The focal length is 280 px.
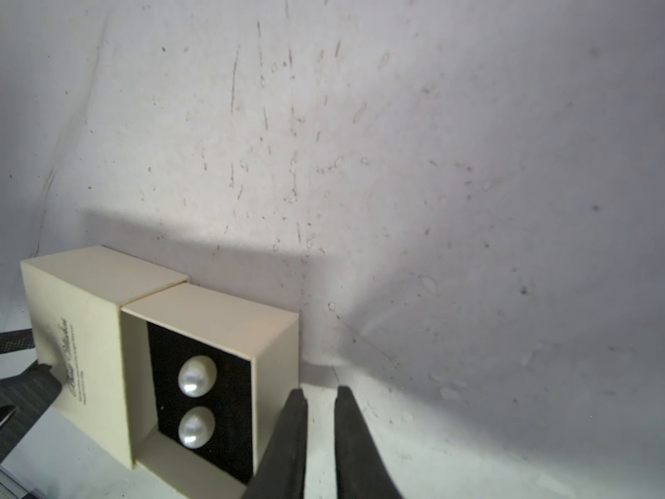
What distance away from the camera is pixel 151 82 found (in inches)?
4.79

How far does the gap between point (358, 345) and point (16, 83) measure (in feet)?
0.854

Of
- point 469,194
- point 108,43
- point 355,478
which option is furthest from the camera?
point 108,43

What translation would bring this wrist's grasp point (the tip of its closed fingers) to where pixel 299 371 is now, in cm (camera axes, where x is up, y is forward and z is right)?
(-0.1, 2.7, -1.0)

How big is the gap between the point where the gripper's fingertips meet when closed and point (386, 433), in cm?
3.5

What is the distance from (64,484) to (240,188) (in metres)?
0.384

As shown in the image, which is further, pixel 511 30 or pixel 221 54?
pixel 221 54

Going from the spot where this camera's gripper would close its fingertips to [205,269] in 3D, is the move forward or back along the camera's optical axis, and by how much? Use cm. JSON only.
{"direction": "forward", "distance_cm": 3.5}

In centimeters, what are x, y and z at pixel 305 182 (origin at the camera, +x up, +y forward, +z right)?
(2.3, 10.3, -1.0)

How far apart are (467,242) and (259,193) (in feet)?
0.249

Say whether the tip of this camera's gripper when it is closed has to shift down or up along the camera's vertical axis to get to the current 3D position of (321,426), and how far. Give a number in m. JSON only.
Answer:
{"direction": "down", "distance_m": 0.024}

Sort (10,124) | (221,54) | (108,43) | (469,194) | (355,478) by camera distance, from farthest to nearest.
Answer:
(10,124) > (108,43) > (221,54) > (469,194) > (355,478)

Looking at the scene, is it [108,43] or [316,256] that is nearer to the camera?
[316,256]

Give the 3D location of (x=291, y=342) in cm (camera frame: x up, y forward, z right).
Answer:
(-3.5, 11.2, -1.7)

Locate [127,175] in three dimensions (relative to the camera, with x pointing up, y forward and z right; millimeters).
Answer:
(36, 140, -107)

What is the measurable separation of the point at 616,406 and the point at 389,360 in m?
0.061

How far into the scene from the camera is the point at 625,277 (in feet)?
0.245

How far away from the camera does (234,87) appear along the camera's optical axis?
106mm

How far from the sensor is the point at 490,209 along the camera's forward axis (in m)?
0.083

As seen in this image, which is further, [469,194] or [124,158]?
[124,158]

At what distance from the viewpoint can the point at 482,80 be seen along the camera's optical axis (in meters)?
0.077

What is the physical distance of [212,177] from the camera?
0.388 feet

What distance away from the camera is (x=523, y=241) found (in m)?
0.081

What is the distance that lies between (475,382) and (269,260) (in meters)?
0.084

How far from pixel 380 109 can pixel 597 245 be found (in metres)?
0.067

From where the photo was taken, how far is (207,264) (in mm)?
130

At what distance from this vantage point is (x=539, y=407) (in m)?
0.089
